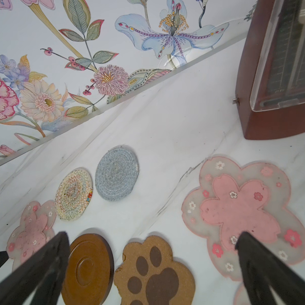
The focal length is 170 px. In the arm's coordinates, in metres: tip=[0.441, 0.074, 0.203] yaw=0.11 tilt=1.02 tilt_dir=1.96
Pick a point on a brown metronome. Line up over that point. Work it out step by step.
Brown metronome: pixel (283, 69)
Where the gripper would land: (203, 241)
Error right in the image ~ 0.124 m
Error up in the image ~ 0.150 m
Image right, in the arm's axes = (cos(yaw), sin(yaw)) = (cos(0.11), sin(0.11)) = (0.994, 0.110)
Image up, in the arm's axes = (-sin(yaw), cos(yaw)) = (-0.110, 0.994)
Move = error right * image right + error up * image up = 0.124 * (0.994, 0.110) + 0.150 * (-0.110, 0.994) = (0.107, 0.163) m
Target = tip + move = (0.441, 0.074) + (0.107, 0.163) = (0.548, 0.237) m
Distance to move = sqrt(0.107**2 + 0.163**2) = 0.195 m
Lined up before moving (within 0.02 m)? 0.195 >= 0.02, so no
